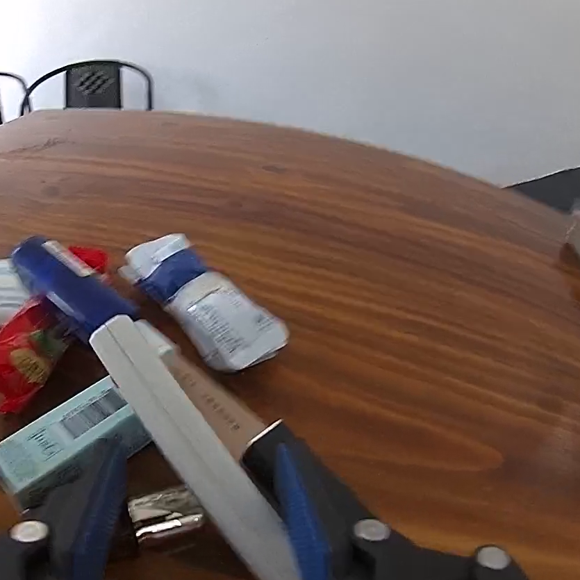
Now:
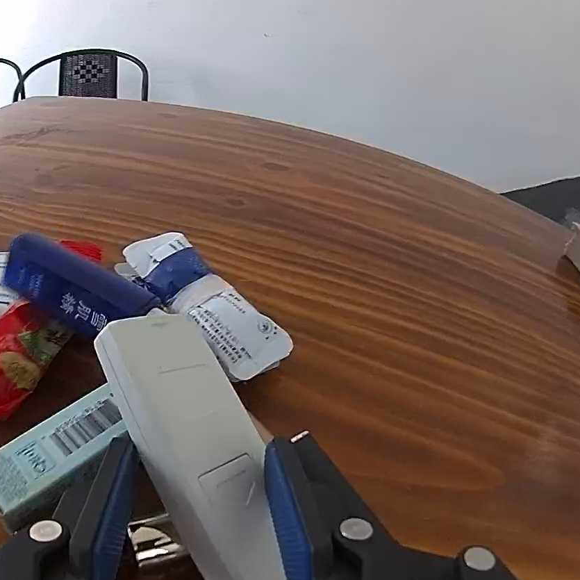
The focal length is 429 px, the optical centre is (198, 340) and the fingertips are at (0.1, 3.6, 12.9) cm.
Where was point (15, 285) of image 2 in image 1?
[25, 288]
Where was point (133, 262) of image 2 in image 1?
[136, 264]
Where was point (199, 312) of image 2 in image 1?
[198, 307]
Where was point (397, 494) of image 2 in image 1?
[391, 475]
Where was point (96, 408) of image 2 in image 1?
[100, 396]
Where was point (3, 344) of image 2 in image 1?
[15, 342]
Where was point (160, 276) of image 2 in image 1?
[161, 275]
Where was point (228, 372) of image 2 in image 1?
[224, 362]
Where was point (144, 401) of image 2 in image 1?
[142, 392]
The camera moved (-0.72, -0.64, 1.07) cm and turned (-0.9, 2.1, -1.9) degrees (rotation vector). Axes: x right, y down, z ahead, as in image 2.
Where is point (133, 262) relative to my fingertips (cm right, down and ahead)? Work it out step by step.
In image 1: (136, 264)
Lens distortion: small
With the camera's turn undone = (136, 264) rotated by (0.9, -2.1, 1.9) degrees = (122, 254)
Shift in x = 122 - 133 = -11 px
Pixels from centre = 122 - 198 = -76 px
Depth = (focal length × move right - pixels from centre × move ahead) / shift = (429 × (-0.72) - (-76) × 1.07) / (-11) = (-308.88 - (-81.32)) / (-11) = -227.56 / (-11) = 20.7 cm
Right of the camera = (x - centre x) × depth / focal length = (133 - 198) × 20.7 / 429 = -3.1 cm
Down from the camera = (y - centre y) × depth / focal length = (262 - 340) × 20.7 / 429 = -3.8 cm
From the fingertips = (right, down, depth) - fingertips = (-3.1, -3.8, 20.7) - (0.1, 3.6, 12.9) = (-3.2, -7.4, 7.8) cm
Would closing now pinch that exact spot? no
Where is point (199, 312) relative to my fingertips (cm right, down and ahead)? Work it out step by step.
In image 1: (198, 307)
Lens distortion: small
With the camera's turn undone = (198, 307) rotated by (0.9, -2.1, 1.9) degrees = (183, 300)
Shift in x = 183 - 199 = -16 px
Pixels from centre = 183 - 198 = -15 px
Depth = (focal length × move right - pixels from centre × move ahead) / shift = (429 × (-0.72) - (-15) × 1.07) / (-16) = (-308.88 - (-16.05)) / (-16) = -292.83 / (-16) = 18.3 cm
Right of the camera = (x - centre x) × depth / focal length = (199 - 198) × 18.3 / 429 = 0.0 cm
Down from the camera = (y - centre y) × depth / focal length = (312 - 340) × 18.3 / 429 = -1.2 cm
From the fingertips = (right, down, depth) - fingertips = (0.0, -1.2, 18.3) - (0.1, 3.6, 12.9) = (-0.1, -4.8, 5.4) cm
Would closing now pinch that exact spot? no
